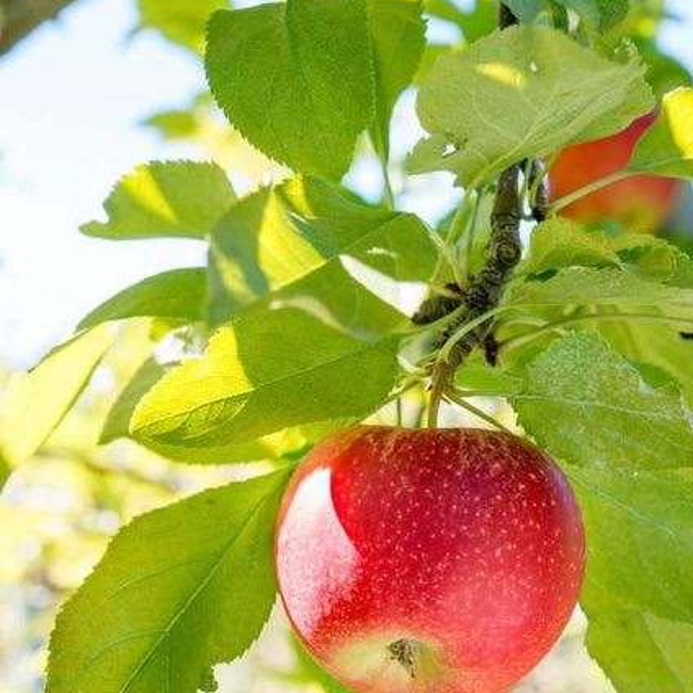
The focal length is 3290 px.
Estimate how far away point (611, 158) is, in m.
1.237
